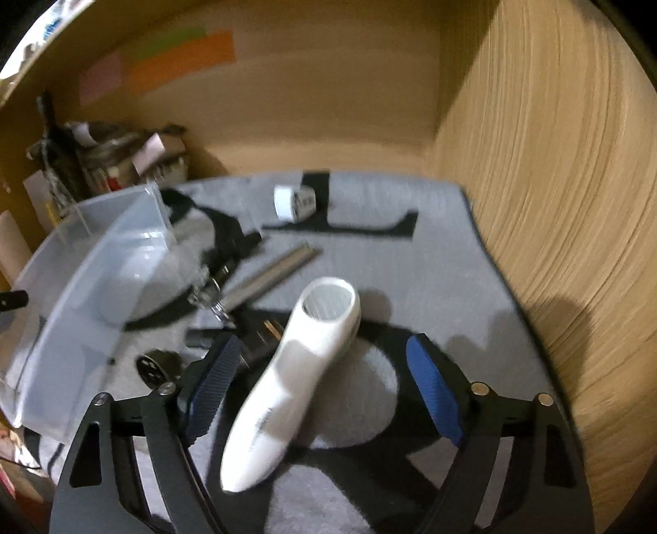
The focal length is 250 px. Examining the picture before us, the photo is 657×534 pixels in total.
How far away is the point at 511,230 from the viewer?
183mm

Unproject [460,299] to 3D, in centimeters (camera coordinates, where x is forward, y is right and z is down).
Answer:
(19.0, 11.7, 2.2)

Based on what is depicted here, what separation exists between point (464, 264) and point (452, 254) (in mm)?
16

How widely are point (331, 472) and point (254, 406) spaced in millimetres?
57

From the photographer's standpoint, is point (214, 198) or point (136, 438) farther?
point (214, 198)

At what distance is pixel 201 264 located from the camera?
0.222 meters

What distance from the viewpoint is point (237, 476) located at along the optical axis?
0.093 meters

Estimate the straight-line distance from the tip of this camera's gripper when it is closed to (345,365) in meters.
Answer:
0.040

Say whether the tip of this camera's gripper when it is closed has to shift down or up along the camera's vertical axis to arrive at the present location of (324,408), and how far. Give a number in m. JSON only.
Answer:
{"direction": "down", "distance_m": 0.044}

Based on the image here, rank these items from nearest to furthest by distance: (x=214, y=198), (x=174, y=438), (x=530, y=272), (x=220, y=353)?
(x=174, y=438)
(x=220, y=353)
(x=530, y=272)
(x=214, y=198)

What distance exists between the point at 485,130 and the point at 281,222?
25.3cm

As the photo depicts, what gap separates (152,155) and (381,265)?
382 millimetres

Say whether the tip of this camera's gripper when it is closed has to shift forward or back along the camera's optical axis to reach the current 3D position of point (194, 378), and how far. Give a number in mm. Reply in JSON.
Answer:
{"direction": "back", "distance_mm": 55}

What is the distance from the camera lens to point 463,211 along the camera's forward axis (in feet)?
0.834

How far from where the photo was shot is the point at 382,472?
0.344ft

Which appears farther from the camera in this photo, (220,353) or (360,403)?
(360,403)

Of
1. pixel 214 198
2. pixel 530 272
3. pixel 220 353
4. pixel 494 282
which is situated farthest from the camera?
pixel 214 198

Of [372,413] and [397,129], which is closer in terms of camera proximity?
[372,413]

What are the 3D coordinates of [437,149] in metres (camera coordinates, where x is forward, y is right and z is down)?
(0.334, 0.182, -0.194)

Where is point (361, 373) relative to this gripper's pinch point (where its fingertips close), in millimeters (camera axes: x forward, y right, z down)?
(24, 24, 28)

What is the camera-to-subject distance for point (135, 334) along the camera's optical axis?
0.172 m

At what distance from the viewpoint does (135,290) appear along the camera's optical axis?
208 mm

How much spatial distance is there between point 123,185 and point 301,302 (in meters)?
0.396

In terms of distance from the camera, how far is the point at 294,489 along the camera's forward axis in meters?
0.100

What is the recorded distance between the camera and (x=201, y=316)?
7.42 inches

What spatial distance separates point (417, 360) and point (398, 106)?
0.376 meters

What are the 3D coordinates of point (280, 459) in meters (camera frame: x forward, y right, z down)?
(0.109, -0.022, 0.101)
